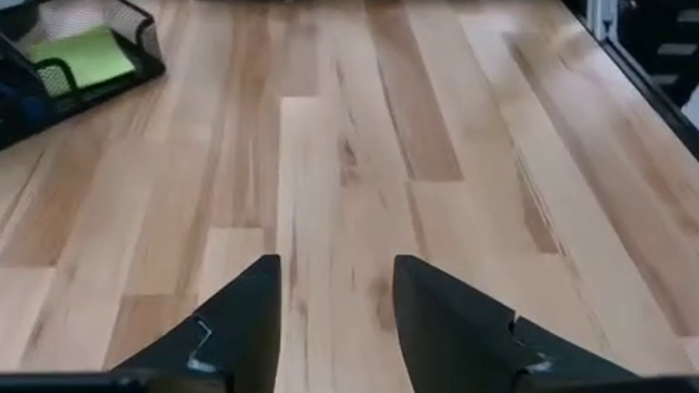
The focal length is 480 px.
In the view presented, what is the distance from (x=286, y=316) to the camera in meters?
0.270

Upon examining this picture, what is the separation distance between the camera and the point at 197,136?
1.213ft

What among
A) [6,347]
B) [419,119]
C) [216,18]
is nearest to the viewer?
[6,347]

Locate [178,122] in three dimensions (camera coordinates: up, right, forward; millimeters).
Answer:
(60, -139, 379)

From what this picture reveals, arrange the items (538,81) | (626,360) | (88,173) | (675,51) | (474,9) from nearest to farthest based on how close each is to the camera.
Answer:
(626,360), (88,173), (538,81), (474,9), (675,51)

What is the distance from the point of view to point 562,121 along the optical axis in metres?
0.416

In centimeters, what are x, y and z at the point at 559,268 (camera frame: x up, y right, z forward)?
(-4.5, 12.8, 31.0)

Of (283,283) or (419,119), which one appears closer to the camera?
(283,283)

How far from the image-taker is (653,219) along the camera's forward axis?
346 mm

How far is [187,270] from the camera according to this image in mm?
285

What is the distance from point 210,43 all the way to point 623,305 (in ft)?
1.323

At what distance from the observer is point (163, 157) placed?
351mm

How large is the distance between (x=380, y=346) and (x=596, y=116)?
289 mm

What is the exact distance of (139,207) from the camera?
0.315m

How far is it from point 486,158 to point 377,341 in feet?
0.584

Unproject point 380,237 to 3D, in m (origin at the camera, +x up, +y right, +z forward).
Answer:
(-0.026, 0.019, 0.316)

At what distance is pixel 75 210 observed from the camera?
1.011 feet

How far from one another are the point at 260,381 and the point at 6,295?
0.262 meters

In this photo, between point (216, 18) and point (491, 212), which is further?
point (216, 18)

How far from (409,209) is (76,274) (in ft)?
0.708

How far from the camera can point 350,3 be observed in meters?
0.545

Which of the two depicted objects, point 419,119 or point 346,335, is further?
point 419,119

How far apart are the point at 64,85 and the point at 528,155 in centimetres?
36.8
